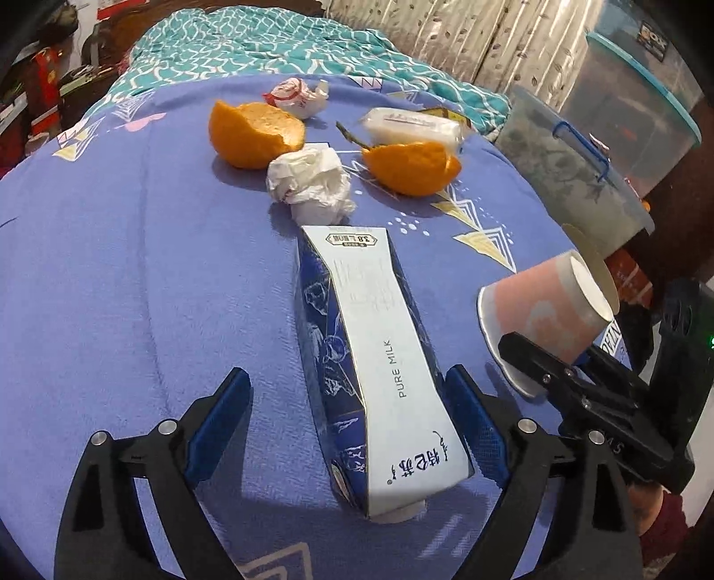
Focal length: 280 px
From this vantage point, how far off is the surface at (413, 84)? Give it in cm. 68.0
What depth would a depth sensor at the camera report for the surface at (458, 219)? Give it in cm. 25.2
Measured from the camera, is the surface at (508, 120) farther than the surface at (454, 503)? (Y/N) Y
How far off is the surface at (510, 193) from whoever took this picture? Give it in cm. 35.0
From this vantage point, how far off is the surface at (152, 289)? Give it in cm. 12.9
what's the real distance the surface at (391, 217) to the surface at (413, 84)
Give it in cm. 81.1
